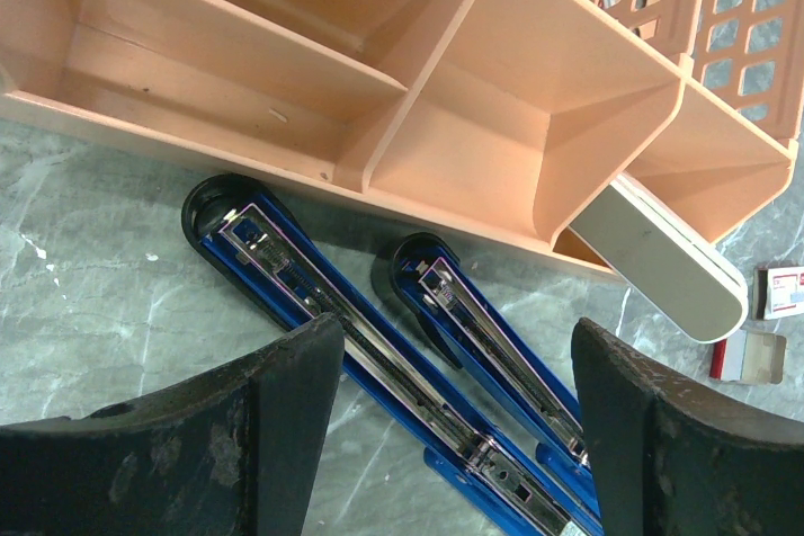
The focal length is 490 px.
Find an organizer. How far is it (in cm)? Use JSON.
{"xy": [450, 110], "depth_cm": 18.0}
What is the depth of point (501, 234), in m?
0.178
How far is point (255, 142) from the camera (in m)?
0.157
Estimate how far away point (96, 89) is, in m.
0.134
